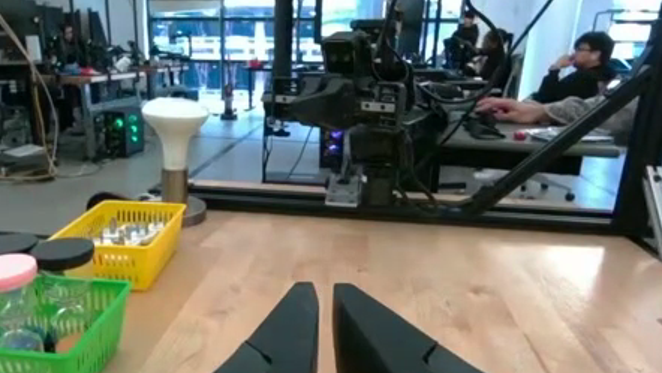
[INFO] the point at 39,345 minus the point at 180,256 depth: -25.8 cm.
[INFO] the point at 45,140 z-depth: 417.5 cm.
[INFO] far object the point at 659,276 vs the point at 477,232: The point at 477,232.
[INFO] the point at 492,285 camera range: 56.8 cm.
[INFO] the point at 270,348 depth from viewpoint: 7.2 cm.
